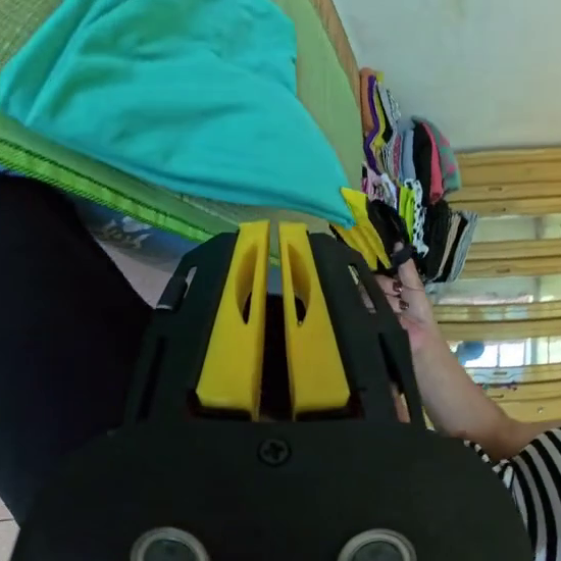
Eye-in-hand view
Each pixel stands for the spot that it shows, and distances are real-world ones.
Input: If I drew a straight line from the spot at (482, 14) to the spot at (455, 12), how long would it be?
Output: Looks like 0.18 metres.
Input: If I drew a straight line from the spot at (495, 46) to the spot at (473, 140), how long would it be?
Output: Looks like 1.11 metres.
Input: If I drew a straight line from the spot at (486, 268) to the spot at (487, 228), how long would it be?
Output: Looks like 0.38 metres.
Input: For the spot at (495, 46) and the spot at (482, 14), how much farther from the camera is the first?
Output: The spot at (495, 46) is 0.19 metres farther back.
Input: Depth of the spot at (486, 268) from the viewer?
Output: Maybe 2.19 metres.
